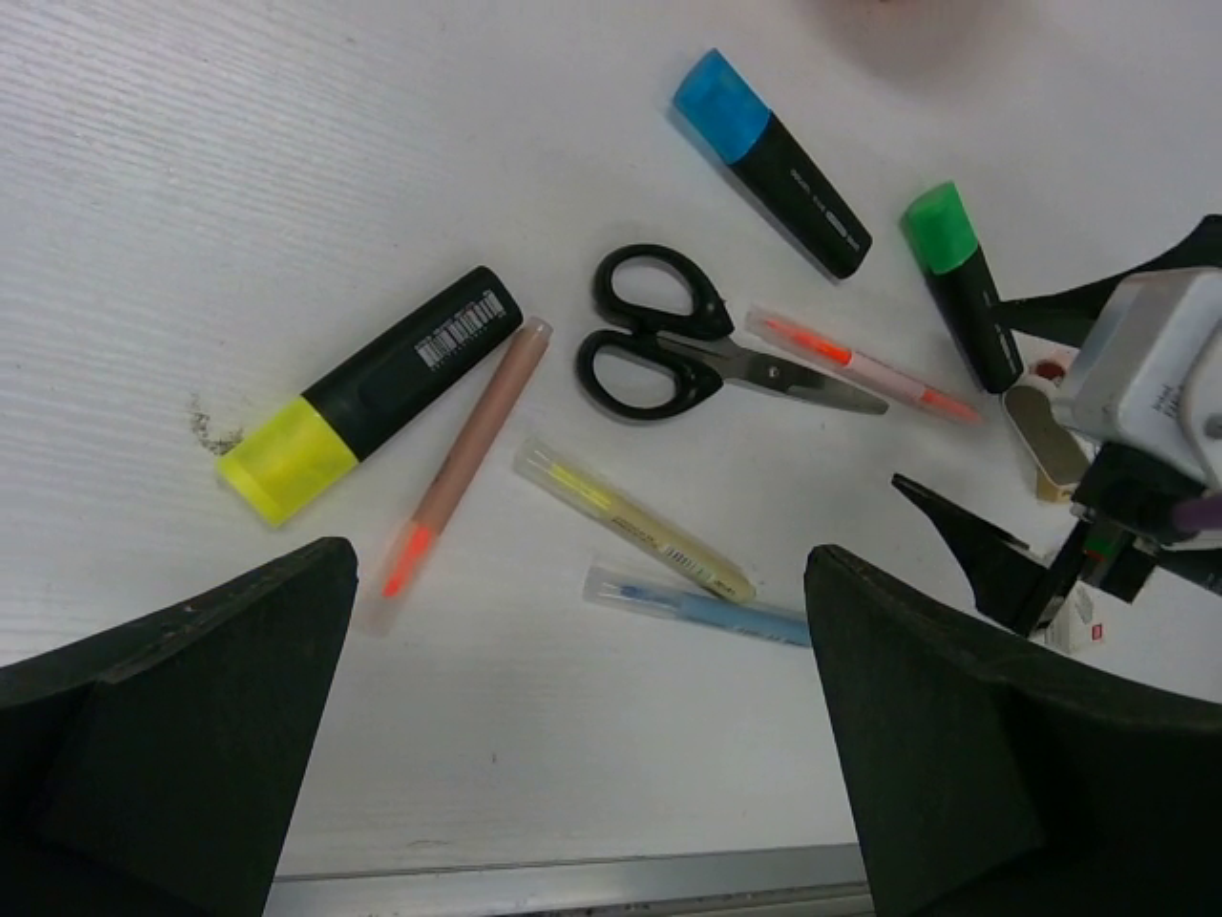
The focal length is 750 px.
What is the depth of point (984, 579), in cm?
24.6
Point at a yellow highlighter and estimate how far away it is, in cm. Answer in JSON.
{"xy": [537, 459], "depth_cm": 26.6}
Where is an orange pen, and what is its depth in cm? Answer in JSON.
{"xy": [770, 325], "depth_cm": 30.5}
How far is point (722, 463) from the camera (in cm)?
30.7
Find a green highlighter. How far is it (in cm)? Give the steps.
Location: (936, 224)
Opposite edges: (938, 302), (991, 280)
Apparent size = sqrt((991 - 938)^2 + (302 - 280)^2) = 57 px
Real size: about 2.5 cm
Distance = focal length * real size / apparent size = 750 * 2.5 / 57 = 32.9 cm
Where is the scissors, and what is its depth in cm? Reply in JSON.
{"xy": [690, 344], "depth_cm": 28.9}
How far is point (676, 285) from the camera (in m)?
0.287
